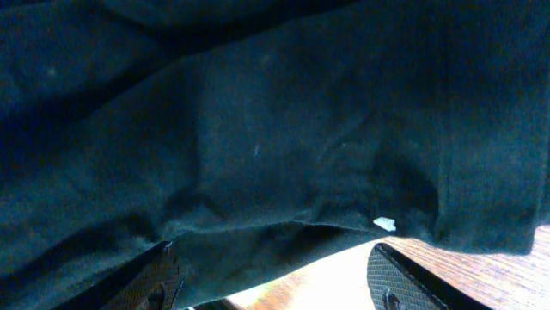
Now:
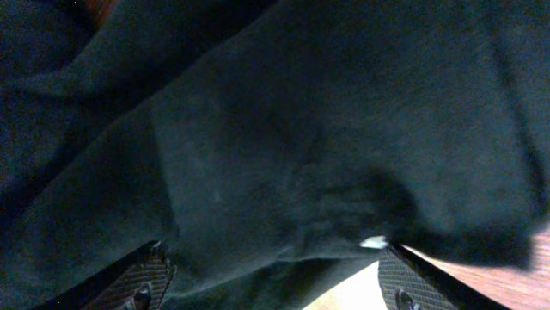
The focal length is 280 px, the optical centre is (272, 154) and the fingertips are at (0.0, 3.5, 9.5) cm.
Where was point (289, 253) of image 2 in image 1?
[306, 216]
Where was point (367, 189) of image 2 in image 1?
[393, 176]
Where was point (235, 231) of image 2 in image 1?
[264, 186]
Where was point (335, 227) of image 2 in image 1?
[355, 203]
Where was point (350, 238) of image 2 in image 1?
[366, 215]
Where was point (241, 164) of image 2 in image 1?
[288, 129]
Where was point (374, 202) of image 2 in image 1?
[395, 189]
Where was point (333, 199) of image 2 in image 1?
[360, 178]
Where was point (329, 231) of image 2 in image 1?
[348, 205]
